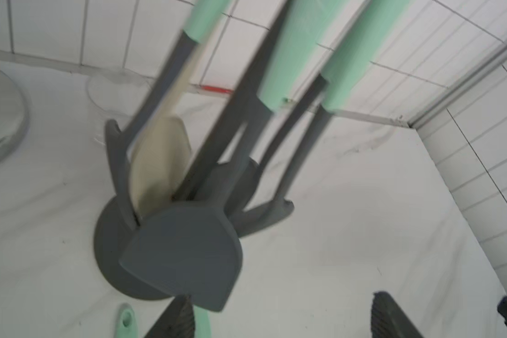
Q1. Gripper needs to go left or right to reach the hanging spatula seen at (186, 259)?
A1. Left

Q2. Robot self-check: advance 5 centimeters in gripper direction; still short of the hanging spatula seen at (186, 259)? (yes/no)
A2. Yes

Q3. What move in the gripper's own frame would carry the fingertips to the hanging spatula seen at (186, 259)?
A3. Left: 7.3 centimeters, down: 10.9 centimeters and forward: 11.4 centimeters

